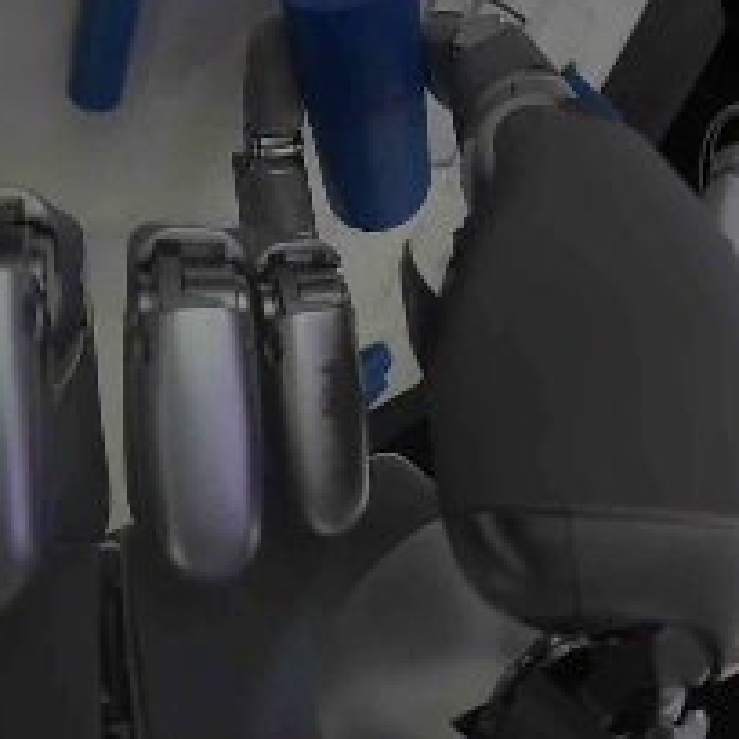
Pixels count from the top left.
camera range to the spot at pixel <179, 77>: 12 cm
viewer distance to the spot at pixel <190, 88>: 13 cm
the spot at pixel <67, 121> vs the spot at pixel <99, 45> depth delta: 2 cm
